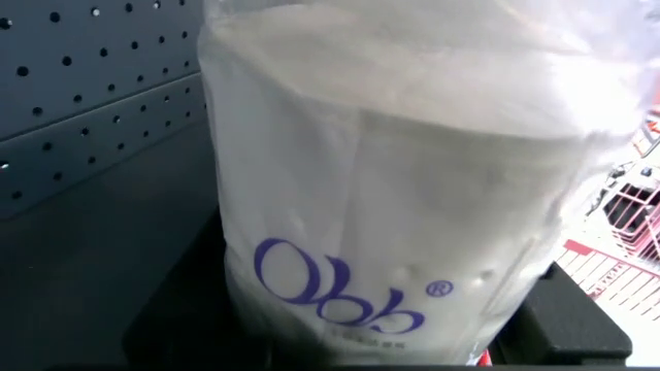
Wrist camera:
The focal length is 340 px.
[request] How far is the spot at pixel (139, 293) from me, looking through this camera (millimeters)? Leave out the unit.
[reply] 194
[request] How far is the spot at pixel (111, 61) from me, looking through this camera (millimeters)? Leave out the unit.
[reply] 238
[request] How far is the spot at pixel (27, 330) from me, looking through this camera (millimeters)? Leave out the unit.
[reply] 168
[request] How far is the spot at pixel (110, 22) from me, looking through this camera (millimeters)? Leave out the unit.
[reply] 227
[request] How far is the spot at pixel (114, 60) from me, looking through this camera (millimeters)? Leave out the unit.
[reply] 240
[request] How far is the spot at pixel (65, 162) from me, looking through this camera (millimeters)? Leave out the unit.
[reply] 234
